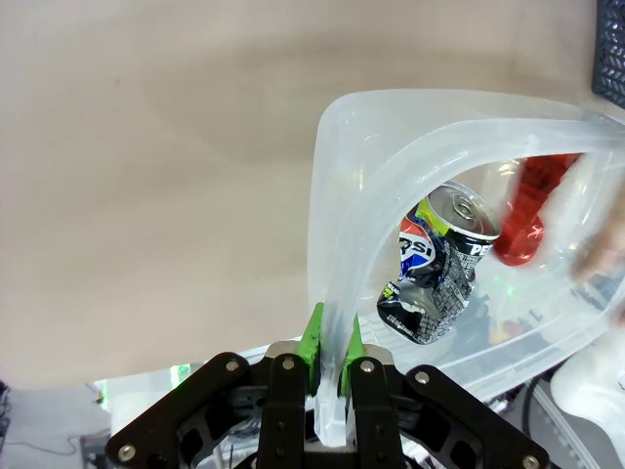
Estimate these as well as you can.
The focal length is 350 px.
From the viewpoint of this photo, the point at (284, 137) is 294 millimetres away.
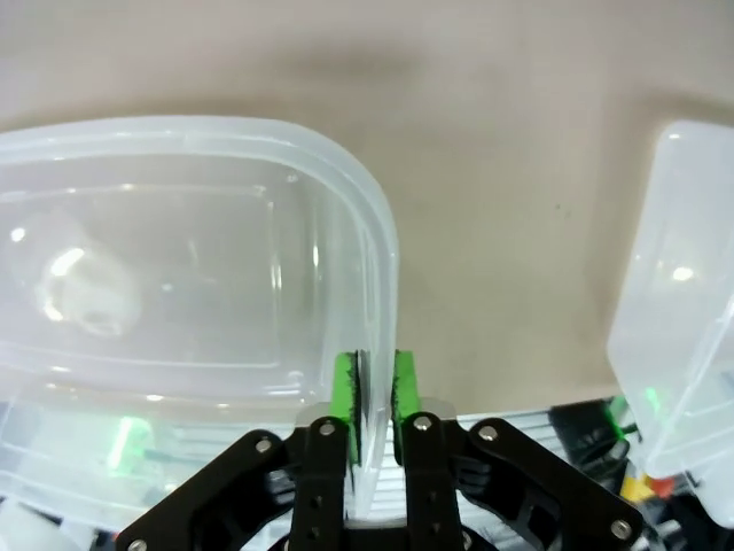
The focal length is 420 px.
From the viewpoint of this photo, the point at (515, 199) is 203 millimetres away.
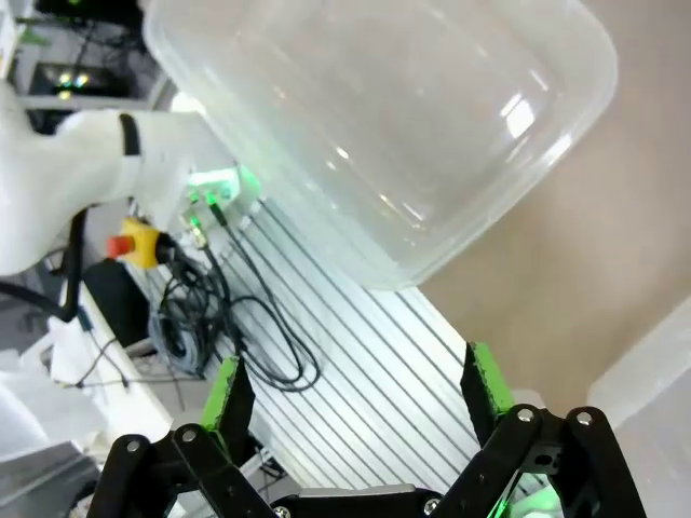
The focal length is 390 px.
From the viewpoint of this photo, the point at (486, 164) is 279 millimetres away.
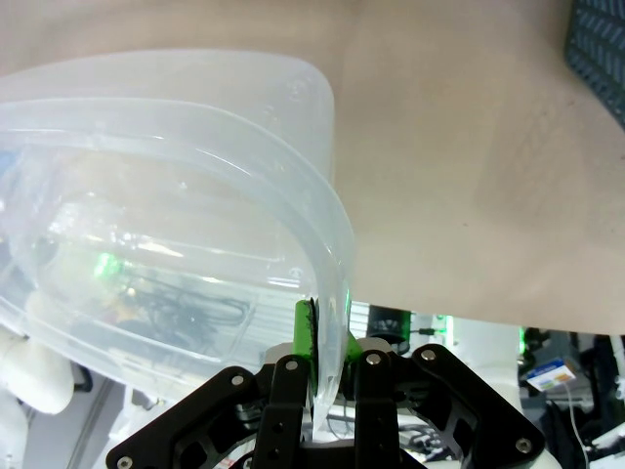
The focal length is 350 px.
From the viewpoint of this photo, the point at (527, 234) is 304 millimetres away.
